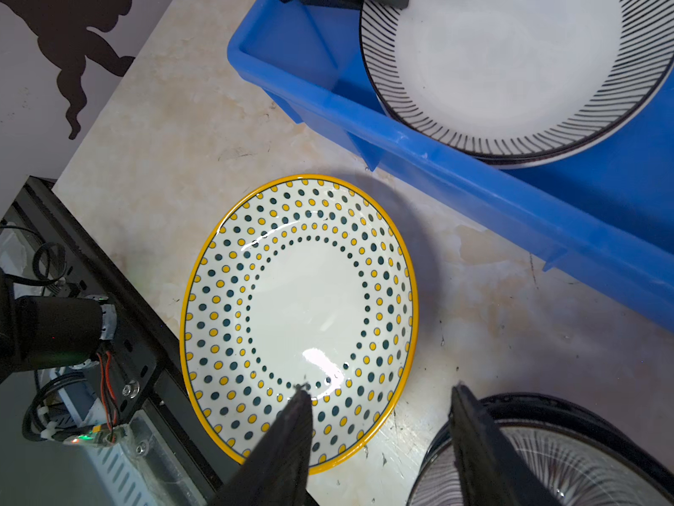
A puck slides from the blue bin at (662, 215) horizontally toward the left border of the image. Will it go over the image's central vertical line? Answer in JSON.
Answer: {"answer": "yes"}
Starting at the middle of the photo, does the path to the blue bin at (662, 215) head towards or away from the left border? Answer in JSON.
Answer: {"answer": "away from"}
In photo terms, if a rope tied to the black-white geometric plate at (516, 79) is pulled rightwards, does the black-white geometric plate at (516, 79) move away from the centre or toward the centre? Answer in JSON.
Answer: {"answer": "away from the centre"}
